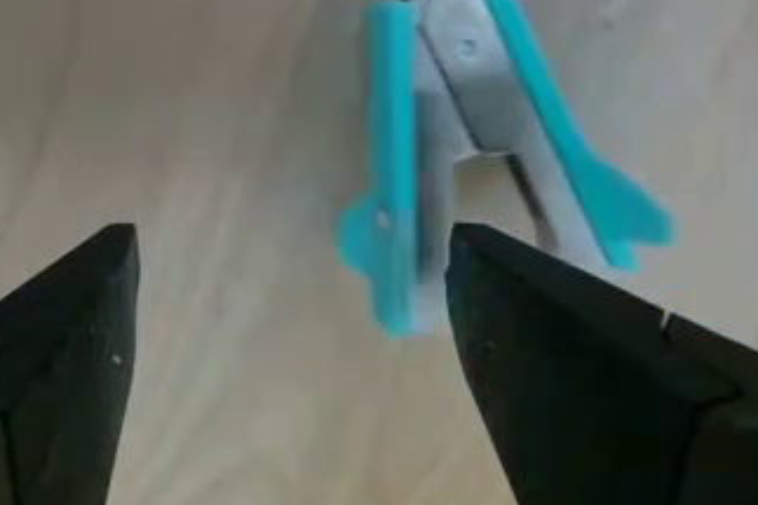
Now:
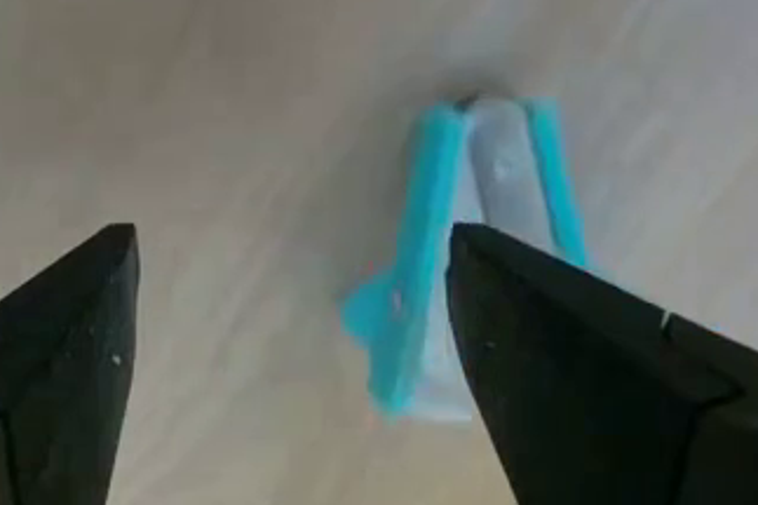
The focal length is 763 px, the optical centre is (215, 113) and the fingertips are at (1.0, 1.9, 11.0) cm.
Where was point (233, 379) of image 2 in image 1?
[233, 329]
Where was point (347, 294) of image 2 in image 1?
[338, 222]
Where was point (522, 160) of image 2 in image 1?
[485, 40]
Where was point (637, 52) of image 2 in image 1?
out of view
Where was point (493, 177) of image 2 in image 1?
[457, 64]
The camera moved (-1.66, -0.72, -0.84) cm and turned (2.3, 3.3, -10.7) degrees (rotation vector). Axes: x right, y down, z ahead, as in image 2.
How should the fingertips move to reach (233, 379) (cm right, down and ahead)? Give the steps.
Match in image 1: (233, 329)
Lens distortion: small
Corrected for the turn = (233, 329) rotated by (-2.3, -3.3, 10.7) degrees = (145, 358)
Parallax in x = 145 - 233 = -88 px
Pixels from centre = 145 - 215 = -70 px
Depth = (focal length · move right - pixels from centre · move ahead) / parallax = (763 · (-1.66) - (-70) · (-0.84)) / (-88) = (-1266.58 - 58.8) / (-88) = -1325.38 / (-88) = 15.1 cm
Right of the camera = (x - centre x) · depth / focal length = (233 - 215) · 15.1 / 763 = 0.4 cm
Down from the camera = (y - centre y) · depth / focal length = (379 - 113) · 15.1 / 763 = 5.3 cm
Offset = (right, down, depth) - fingertips = (0.4, 5.3, 15.1) - (1.0, 1.9, 11.0) = (-0.6, 3.4, 4.1) cm
Would the fingertips close on that exact spot? no
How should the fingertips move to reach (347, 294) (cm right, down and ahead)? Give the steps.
Match in image 1: (338, 222)
Lens distortion: small
Corrected for the turn = (338, 222) rotated by (-2.3, -3.3, 10.7) degrees = (269, 269)
Parallax in x = 269 - 347 = -78 px
Pixels from centre = 269 - 215 = 54 px
Depth = (focal length · move right - pixels from centre · move ahead) / parallax = (763 · (-1.66) - 54 · (-0.84)) / (-78) = (-1266.58 - (-45.36)) / (-78) = -1221.22 / (-78) = 15.7 cm
Right of the camera = (x - centre x) · depth / focal length = (347 - 215) · 15.7 / 763 = 2.7 cm
Down from the camera = (y - centre y) · depth / focal length = (294 - 113) · 15.7 / 763 = 3.7 cm
Offset = (right, down, depth) - fingertips = (2.7, 3.7, 15.7) - (1.0, 1.9, 11.0) = (1.7, 1.8, 4.7) cm
Would the fingertips close on that exact spot? no
